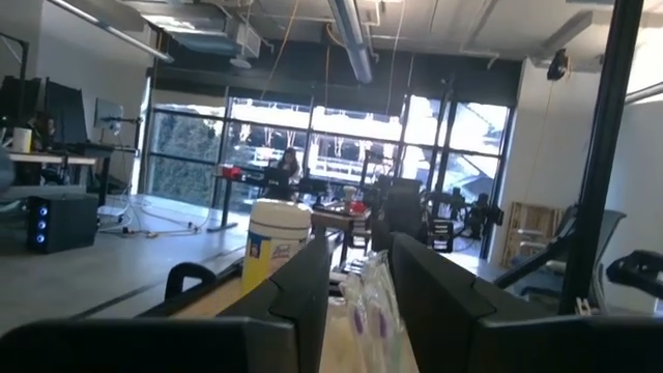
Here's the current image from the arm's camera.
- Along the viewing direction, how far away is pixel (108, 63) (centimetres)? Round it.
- 460 centimetres
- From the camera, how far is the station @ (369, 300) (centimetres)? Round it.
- 29 centimetres
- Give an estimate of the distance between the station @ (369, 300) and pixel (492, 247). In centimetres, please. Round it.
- 465 centimetres
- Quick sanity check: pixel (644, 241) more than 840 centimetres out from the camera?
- No
